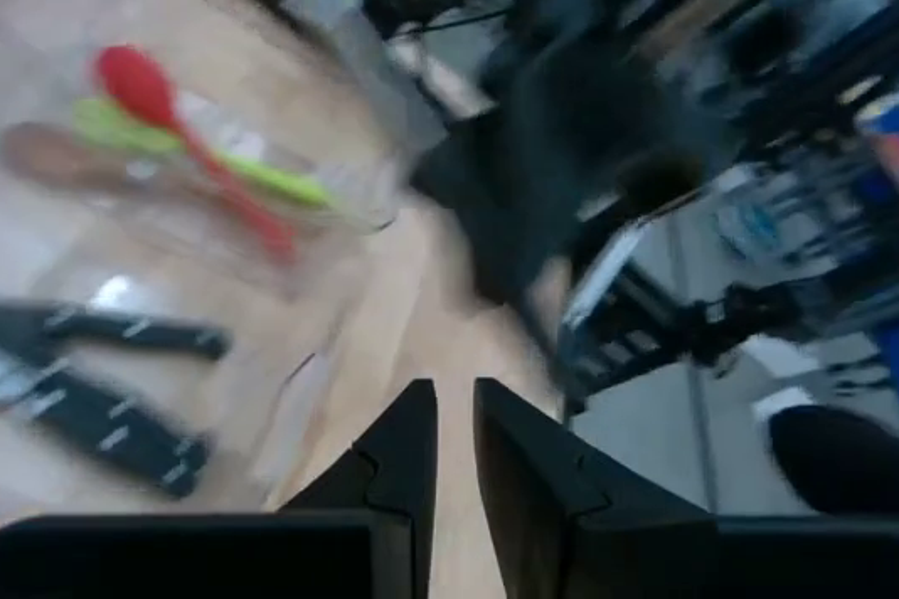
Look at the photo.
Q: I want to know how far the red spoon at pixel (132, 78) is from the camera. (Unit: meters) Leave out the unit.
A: 0.38
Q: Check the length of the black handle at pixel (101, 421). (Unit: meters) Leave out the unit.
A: 0.09
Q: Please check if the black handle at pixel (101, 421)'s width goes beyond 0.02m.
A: Yes
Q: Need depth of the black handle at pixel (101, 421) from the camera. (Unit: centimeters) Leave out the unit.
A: 28
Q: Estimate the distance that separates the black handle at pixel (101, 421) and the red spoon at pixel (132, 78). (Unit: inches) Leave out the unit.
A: 10
